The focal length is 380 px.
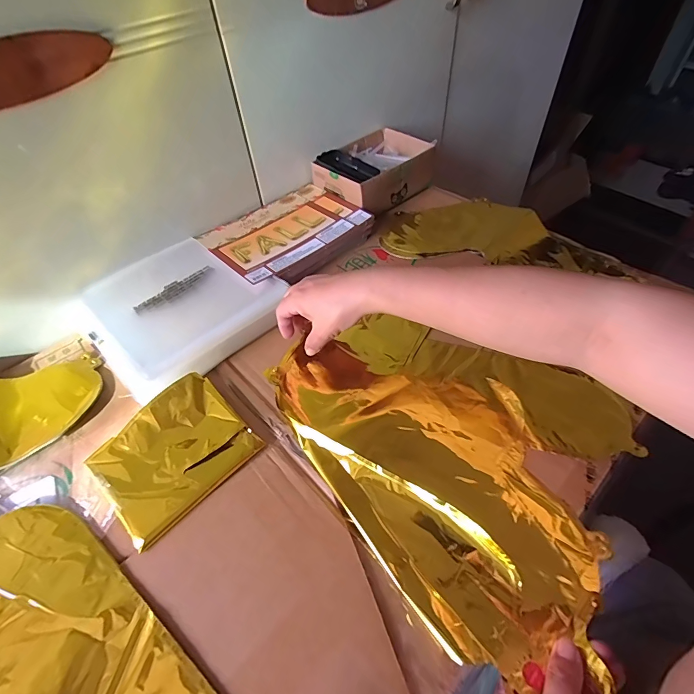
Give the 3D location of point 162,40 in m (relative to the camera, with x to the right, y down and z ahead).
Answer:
(-0.213, -0.354, 0.441)

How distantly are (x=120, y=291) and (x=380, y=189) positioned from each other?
1.394 ft

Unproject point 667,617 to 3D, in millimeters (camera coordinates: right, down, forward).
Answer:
(363, 306, 433)

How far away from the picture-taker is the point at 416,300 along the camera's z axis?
355 mm

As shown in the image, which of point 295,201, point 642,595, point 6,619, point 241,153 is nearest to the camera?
point 6,619

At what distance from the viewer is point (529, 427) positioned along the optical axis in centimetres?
40.5

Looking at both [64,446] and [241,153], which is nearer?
[64,446]

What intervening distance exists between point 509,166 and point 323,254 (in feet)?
2.983

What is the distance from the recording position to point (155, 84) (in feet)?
1.518

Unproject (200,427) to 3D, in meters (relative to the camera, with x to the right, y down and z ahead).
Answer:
(-0.155, 0.085, 0.405)

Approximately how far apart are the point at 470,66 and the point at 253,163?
0.600m

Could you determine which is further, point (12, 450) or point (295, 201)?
point (295, 201)

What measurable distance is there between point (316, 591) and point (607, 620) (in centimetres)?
36.0

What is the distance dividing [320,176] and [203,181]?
193 millimetres

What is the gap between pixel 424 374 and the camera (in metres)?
0.445

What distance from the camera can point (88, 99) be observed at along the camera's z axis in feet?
1.402

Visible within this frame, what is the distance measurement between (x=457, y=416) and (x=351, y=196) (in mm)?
402

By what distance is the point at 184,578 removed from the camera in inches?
12.99

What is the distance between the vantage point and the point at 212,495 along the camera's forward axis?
0.372 m

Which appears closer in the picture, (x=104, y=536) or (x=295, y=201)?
(x=104, y=536)

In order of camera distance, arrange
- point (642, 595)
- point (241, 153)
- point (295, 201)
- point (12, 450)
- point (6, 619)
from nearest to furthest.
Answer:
point (6, 619)
point (12, 450)
point (642, 595)
point (241, 153)
point (295, 201)

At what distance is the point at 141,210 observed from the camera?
1.750 feet

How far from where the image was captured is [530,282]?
12.35 inches
